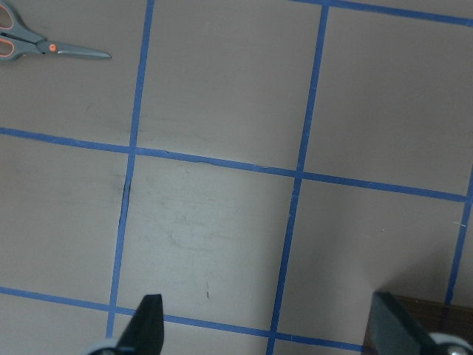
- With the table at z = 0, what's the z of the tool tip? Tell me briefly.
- The drop is 33.0 cm.
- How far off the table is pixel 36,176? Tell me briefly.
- It's 0.0 cm up.
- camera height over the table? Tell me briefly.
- The camera is at 48.6 cm.
